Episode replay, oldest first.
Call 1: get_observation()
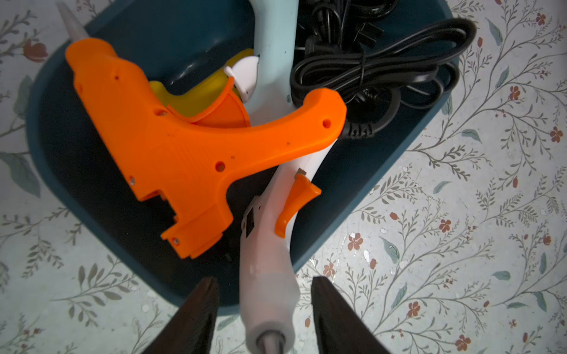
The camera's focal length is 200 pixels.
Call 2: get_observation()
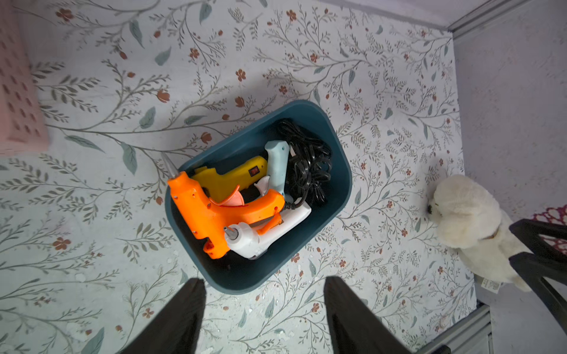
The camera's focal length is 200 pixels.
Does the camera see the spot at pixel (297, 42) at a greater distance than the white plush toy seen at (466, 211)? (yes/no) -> no
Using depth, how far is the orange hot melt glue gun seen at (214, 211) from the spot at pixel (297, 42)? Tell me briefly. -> Looks like 29.8 centimeters.
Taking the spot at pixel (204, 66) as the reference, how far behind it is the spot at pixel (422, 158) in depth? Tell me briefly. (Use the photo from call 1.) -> About 3.7 centimeters.
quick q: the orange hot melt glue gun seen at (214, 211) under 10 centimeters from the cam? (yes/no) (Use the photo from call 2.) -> no
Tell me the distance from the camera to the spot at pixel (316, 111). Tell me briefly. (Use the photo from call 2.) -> About 27.7 centimeters.
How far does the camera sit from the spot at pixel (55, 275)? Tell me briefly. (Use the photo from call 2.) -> 22.1 centimeters or so.
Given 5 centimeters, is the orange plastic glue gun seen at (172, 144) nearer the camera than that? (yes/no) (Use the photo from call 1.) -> no
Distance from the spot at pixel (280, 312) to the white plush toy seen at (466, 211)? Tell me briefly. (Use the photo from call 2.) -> Roughly 41.3 centimeters.
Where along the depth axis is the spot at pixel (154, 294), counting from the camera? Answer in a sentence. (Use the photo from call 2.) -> It's roughly 25.7 centimeters from the lens.
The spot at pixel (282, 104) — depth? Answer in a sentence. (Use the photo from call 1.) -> The depth is 13.4 centimeters.
